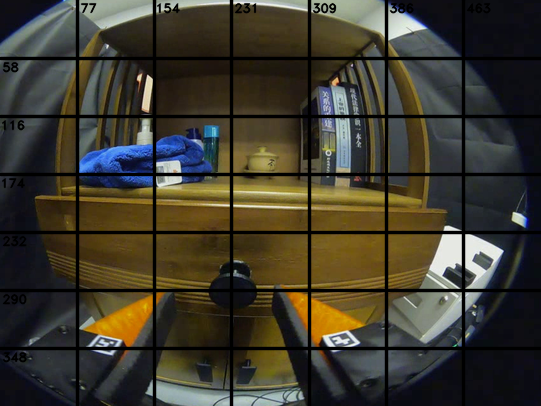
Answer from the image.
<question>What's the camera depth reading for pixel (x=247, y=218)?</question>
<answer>The camera is separated from pixel (x=247, y=218) by 172 mm.</answer>
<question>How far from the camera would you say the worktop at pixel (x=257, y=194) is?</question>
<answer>The worktop at pixel (x=257, y=194) sits 239 mm from the camera.</answer>
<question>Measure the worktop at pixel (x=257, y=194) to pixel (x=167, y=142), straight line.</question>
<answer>Going straight from the worktop at pixel (x=257, y=194) to pixel (x=167, y=142) covers 178 mm.</answer>
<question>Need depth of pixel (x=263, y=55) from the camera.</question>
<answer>From where the picture was taken, pixel (x=263, y=55) is about 437 mm away.</answer>
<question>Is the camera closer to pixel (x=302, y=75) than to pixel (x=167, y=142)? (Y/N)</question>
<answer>N.</answer>
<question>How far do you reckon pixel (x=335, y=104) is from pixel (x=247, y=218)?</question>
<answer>The estimated distance from pixel (x=247, y=218) to pixel (x=335, y=104) is 398 mm.</answer>
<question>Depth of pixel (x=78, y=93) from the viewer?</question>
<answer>Looking through the camera, pixel (x=78, y=93) is about 193 mm away.</answer>
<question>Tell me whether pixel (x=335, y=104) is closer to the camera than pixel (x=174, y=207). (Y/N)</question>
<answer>N.</answer>
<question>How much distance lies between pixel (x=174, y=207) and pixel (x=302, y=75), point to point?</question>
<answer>Between pixel (x=174, y=207) and pixel (x=302, y=75), the distance is 657 mm.</answer>
